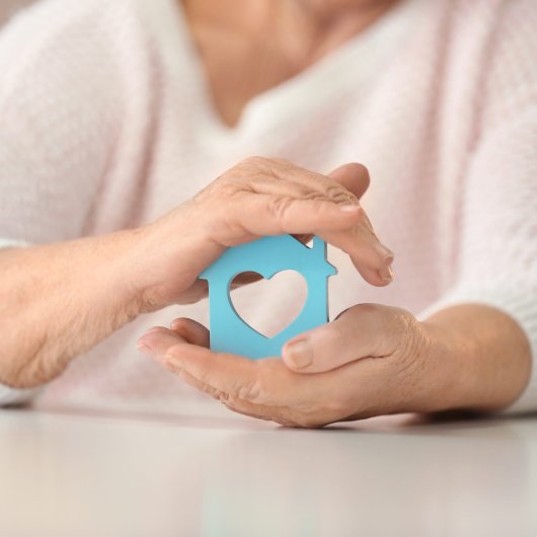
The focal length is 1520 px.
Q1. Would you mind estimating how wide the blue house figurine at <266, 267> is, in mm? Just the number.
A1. 86

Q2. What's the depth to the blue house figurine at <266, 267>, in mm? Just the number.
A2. 873

